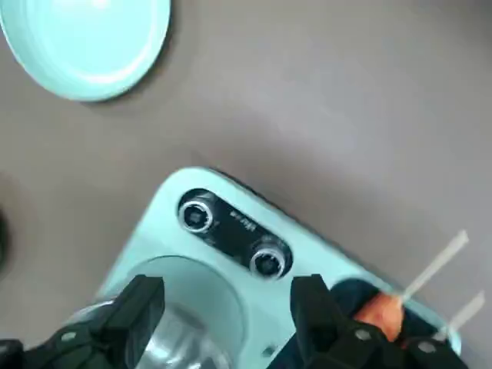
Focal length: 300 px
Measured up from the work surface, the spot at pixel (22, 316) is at 0.000m.
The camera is 0.346m above the work surface.
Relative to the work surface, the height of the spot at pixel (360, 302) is 0.055m.
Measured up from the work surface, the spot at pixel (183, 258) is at 0.056m.
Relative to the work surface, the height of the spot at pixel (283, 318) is 0.055m.
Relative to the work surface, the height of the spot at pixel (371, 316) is 0.068m.
